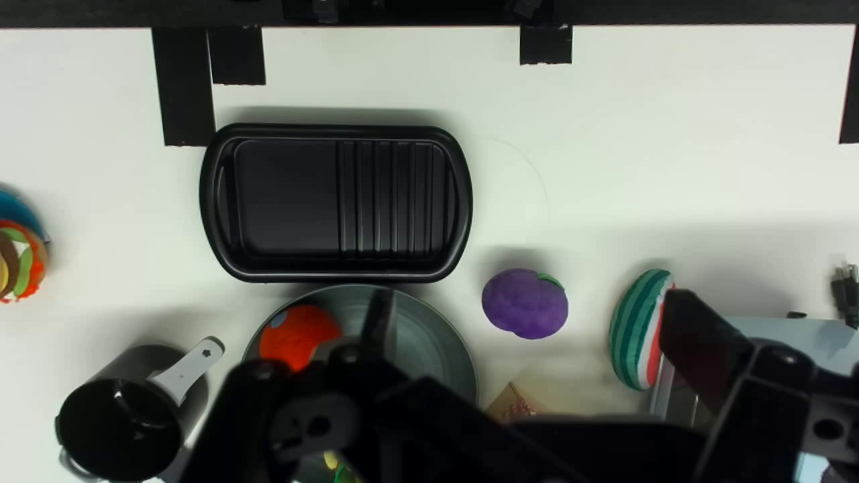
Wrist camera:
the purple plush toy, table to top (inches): 2.5
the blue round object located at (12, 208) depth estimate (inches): 19.1
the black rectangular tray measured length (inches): 10.2
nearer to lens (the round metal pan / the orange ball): orange ball
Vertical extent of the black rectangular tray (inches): 1.0
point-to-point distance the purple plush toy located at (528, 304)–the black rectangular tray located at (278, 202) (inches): 10.4
